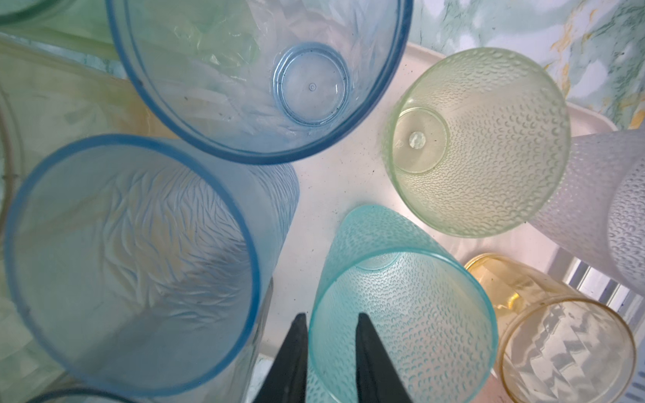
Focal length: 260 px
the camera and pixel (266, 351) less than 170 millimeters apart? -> no
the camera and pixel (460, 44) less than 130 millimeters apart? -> no
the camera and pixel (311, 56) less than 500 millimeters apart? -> yes
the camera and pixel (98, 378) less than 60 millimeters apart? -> no
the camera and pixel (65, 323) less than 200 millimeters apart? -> yes
